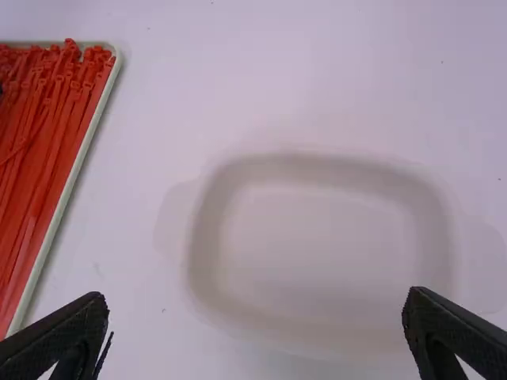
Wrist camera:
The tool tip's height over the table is 157mm.
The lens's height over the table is 257mm.
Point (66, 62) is 16mm above the table.
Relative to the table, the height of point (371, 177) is 21mm.
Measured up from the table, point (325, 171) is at 20mm.
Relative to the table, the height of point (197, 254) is 29mm.
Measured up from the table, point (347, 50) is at 0mm.
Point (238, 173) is 26mm above the table.
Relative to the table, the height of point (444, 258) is 22mm.
